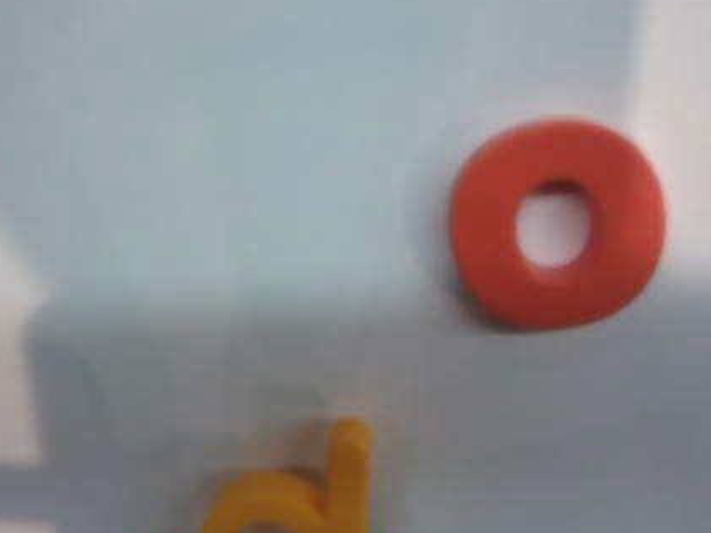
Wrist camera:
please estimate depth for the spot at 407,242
Roughly 3.9 in from the viewpoint.
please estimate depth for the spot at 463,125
Roughly 3.7 in from the viewpoint.
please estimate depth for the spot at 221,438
Roughly 4.3 in from the viewpoint.
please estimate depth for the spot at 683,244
Roughly 3.8 in from the viewpoint.
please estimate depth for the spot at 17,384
Roughly 4.3 in from the viewpoint.
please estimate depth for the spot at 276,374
Roughly 4.2 in from the viewpoint.
